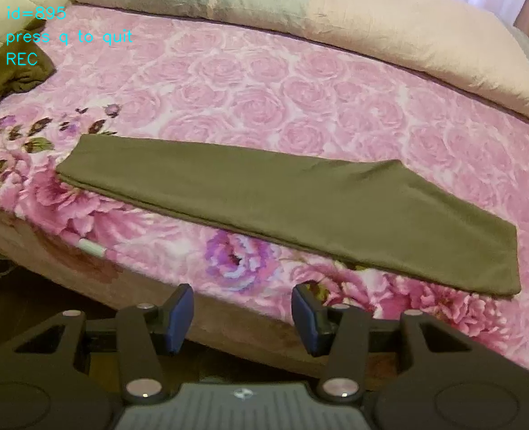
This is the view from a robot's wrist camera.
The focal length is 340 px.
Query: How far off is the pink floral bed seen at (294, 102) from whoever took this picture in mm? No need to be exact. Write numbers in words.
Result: six hundred ninety-six millimetres
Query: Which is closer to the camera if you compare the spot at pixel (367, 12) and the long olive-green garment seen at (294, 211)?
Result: the long olive-green garment seen at (294, 211)
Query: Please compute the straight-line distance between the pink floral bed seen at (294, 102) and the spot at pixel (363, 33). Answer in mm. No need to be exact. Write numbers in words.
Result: three hundred forty-one millimetres
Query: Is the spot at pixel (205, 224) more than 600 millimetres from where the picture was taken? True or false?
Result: false
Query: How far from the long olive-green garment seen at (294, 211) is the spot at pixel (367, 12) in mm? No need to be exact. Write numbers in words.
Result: six hundred ninety-three millimetres
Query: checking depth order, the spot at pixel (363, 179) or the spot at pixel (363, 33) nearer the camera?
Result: the spot at pixel (363, 179)
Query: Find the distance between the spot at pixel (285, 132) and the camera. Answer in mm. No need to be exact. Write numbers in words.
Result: six hundred forty millimetres
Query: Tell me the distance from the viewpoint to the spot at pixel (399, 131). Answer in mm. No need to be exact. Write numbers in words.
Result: six hundred eighty-six millimetres
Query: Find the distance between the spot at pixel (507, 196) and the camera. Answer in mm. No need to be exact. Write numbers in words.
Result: six hundred twenty-two millimetres
